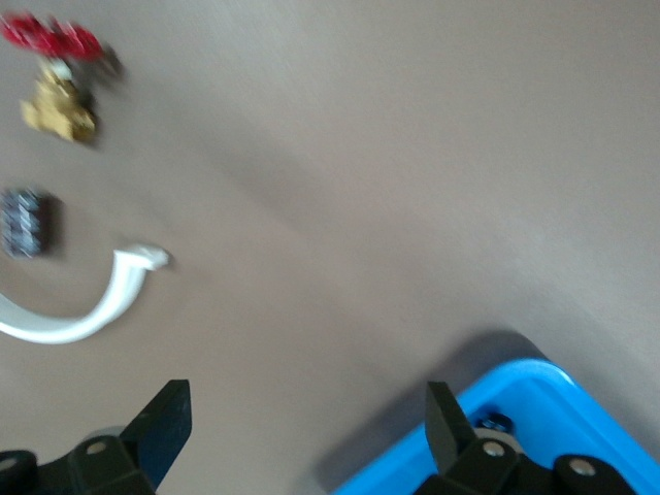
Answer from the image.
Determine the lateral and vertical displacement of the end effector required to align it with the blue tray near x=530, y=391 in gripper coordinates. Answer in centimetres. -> 16.7cm right and 6.2cm down
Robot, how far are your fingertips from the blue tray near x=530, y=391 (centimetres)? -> 23.1cm
